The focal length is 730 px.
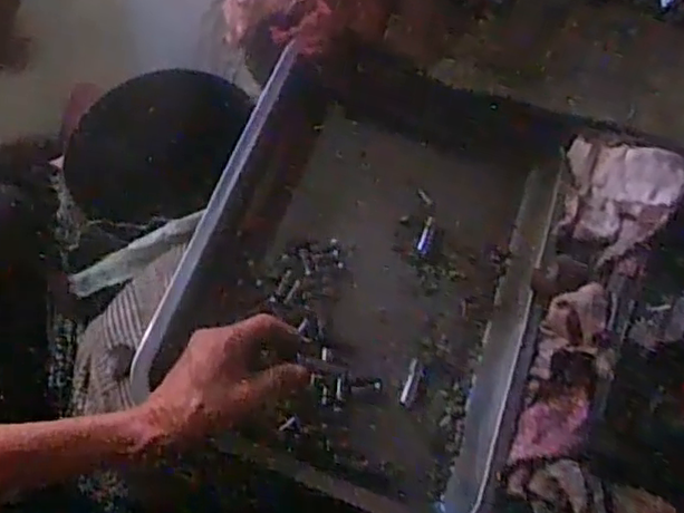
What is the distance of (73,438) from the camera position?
17.40 inches

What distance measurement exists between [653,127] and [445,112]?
0.179 m

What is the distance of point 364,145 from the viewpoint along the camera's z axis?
67.7cm

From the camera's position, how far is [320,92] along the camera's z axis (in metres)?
0.660

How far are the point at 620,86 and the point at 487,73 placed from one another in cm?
11.9

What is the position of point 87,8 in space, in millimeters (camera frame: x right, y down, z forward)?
(-446, -435, 1238)

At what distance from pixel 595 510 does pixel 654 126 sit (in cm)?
32.5

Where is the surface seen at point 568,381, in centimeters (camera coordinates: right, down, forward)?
(17.2, 9.5, 57.6)

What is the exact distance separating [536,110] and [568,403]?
0.276 meters

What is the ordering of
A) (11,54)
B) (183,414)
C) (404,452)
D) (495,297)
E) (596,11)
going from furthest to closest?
(11,54) > (596,11) > (495,297) > (404,452) > (183,414)

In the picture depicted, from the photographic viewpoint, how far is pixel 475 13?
71.0 cm

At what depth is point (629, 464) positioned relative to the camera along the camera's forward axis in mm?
576

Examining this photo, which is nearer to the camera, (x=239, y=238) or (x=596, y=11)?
(x=239, y=238)

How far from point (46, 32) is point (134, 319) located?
0.837 m

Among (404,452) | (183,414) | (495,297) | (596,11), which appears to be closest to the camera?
(183,414)

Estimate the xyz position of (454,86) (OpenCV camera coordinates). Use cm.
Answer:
(10.7, -16.3, 70.4)

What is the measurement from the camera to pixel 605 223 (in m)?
0.637

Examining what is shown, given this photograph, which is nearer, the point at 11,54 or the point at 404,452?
the point at 404,452

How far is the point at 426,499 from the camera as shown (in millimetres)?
564

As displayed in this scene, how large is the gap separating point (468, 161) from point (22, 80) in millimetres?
858

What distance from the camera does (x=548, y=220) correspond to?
655 mm

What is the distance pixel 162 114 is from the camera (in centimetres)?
74.8

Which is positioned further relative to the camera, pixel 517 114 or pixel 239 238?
pixel 517 114
